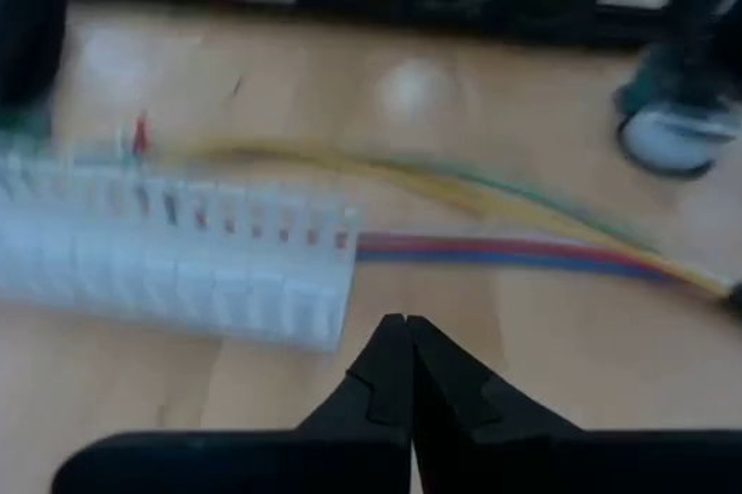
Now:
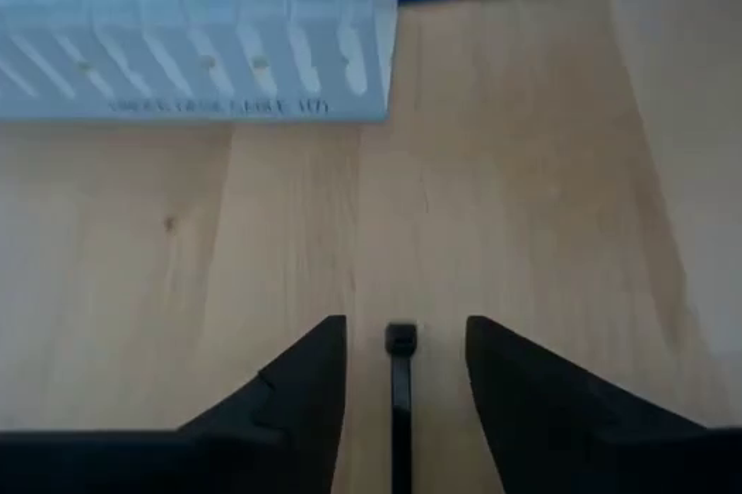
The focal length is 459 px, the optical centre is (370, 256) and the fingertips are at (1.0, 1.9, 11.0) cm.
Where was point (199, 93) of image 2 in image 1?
[204, 319]
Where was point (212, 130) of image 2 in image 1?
[205, 340]
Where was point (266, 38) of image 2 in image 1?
[264, 296]
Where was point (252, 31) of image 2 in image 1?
[255, 296]
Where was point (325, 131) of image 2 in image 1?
[291, 354]
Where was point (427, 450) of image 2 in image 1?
out of view
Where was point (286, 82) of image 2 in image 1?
[271, 324]
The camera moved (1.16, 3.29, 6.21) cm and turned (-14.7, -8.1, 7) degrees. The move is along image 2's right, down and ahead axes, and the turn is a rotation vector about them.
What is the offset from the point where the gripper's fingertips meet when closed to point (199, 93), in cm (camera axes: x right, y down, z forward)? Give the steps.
Match in image 1: (204, 319)
Lens distortion: small
Without the rotation = (204, 319) rotated by (14.7, 8.1, -7) degrees = (277, 216)
Parallax in y = 216 - 93 = 123 px
Pixels from centre = 216 - 256 = -40 px
Depth = (focal length × move down - pixels from centre × move ahead) / parallax = (459 × 3.29 - (-40) × 6.21) / 123 = (1510.11 - (-248.4)) / 123 = 1758.51 / 123 = 14.3 cm
Right of the camera = (x - centre x) × depth / focal length = (199 - 370) × 14.3 / 459 = -5.3 cm
Down from the camera = (y - centre y) × depth / focal length = (93 - 256) × 14.3 / 459 = -5.1 cm
From the fingertips = (right, down, depth) - fingertips = (-5.3, -5.1, 14.3) - (1.0, 1.9, 11.0) = (-6.3, -7.0, 3.3) cm
If I closed now, would that point be between the fingertips? no
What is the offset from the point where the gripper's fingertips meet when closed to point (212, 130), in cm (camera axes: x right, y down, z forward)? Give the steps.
Match in image 1: (205, 340)
Lens distortion: small
Without the rotation = (205, 340) rotated by (14.7, 8.1, -7) degrees = (281, 235)
Parallax in y = 235 - 130 = 105 px
Pixels from centre = 235 - 256 = -21 px
Depth = (focal length × move down - pixels from centre × move ahead) / parallax = (459 × 3.29 - (-21) × 6.21) / 105 = (1510.11 - (-130.41)) / 105 = 1640.52 / 105 = 15.6 cm
Right of the camera = (x - centre x) × depth / focal length = (212 - 370) × 15.6 / 459 = -5.4 cm
Down from the camera = (y - centre y) × depth / focal length = (130 - 256) × 15.6 / 459 = -4.3 cm
From the fingertips = (right, down, depth) - fingertips = (-5.4, -4.3, 15.6) - (1.0, 1.9, 11.0) = (-6.4, -6.2, 4.6) cm
If I closed now, would that point be between the fingertips? no
